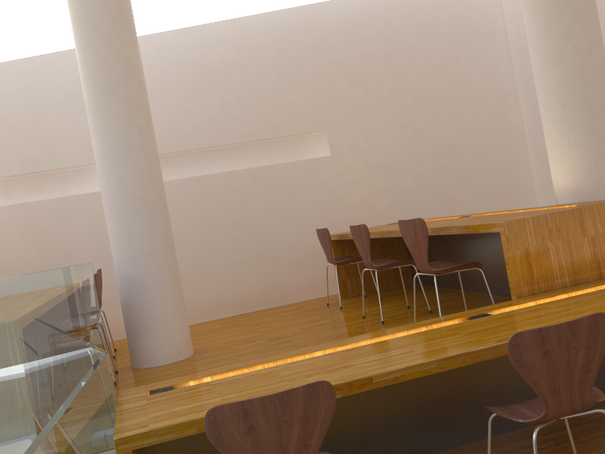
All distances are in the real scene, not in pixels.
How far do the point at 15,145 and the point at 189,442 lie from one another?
4.29m

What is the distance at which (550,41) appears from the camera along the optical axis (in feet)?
13.3

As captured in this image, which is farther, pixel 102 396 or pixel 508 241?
pixel 508 241

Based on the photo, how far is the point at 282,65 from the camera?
6.89 m

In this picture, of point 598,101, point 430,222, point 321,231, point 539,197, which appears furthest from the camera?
point 539,197

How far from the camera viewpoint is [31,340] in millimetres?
2819

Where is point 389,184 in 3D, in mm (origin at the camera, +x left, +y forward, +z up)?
(-895, 7118, 444)

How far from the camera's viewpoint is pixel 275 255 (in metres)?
6.82

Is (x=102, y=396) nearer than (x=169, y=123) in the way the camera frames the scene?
Yes

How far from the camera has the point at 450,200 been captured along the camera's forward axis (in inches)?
286

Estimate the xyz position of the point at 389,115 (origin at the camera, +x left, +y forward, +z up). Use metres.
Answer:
(-0.90, 7.14, 1.16)

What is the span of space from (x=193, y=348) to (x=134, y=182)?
1.32 m

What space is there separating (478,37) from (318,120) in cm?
206

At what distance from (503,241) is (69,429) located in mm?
2248

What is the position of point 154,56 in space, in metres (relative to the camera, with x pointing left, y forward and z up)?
(1.40, 6.61, 1.62)

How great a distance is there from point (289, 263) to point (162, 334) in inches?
91.8

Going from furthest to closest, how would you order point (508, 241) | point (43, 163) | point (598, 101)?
point (43, 163)
point (598, 101)
point (508, 241)

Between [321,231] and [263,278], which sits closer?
[321,231]

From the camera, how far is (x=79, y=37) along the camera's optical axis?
4.70m

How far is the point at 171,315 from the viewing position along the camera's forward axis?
473cm

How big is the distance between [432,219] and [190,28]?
3020 millimetres

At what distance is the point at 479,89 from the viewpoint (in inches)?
291

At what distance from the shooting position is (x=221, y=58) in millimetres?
6751
